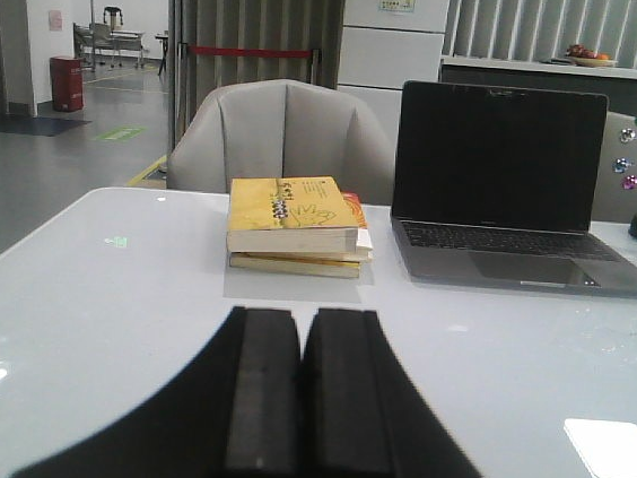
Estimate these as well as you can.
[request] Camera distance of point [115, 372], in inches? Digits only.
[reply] 17.6
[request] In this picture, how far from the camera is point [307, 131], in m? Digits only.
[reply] 1.199
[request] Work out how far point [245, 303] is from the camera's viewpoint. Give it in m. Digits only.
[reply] 0.574
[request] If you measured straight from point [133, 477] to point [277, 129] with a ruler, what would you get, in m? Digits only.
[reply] 1.168
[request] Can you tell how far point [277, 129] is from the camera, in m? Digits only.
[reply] 1.197
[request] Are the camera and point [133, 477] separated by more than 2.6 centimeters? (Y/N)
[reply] Y
